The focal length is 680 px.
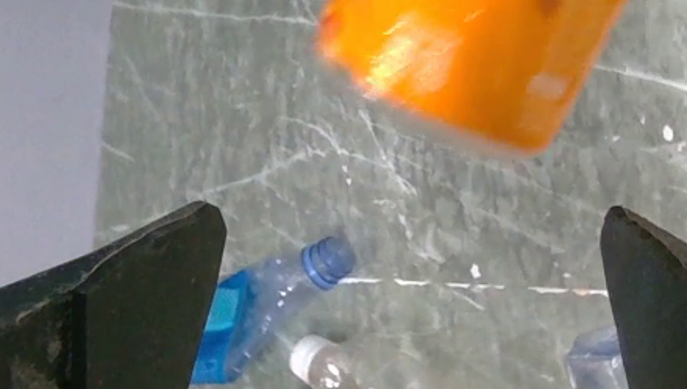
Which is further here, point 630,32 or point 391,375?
point 391,375

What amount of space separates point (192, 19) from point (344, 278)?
0.980 ft

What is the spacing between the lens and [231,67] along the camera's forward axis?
1.928 feet

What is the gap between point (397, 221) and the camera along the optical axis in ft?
1.497

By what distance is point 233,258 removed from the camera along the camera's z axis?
56.6 cm

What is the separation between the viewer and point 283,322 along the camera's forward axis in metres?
0.523

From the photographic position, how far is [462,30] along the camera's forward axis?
125 mm

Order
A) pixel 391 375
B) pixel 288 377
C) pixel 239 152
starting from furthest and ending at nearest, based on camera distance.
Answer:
pixel 239 152 > pixel 288 377 > pixel 391 375

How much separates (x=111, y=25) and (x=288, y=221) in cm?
34.3

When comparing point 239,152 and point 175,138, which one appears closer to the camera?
point 239,152

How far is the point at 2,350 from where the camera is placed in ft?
0.268

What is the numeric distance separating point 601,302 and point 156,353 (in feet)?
0.959

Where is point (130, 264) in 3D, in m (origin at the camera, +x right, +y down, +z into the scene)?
(-0.033, 0.011, 0.112)

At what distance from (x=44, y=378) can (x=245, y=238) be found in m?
0.472

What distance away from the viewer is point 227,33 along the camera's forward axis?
0.595 meters

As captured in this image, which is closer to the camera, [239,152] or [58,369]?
[58,369]

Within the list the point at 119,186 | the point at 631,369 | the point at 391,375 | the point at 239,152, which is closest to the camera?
the point at 631,369

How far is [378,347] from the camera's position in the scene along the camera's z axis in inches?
18.18

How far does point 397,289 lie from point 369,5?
335 mm

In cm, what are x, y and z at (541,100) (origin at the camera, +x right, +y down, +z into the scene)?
(4.1, -1.9, 13.5)

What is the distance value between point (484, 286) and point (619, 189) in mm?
102

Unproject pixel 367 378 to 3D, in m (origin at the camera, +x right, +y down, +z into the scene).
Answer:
(0.017, 0.117, 0.442)

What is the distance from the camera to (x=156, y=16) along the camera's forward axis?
2.207 feet
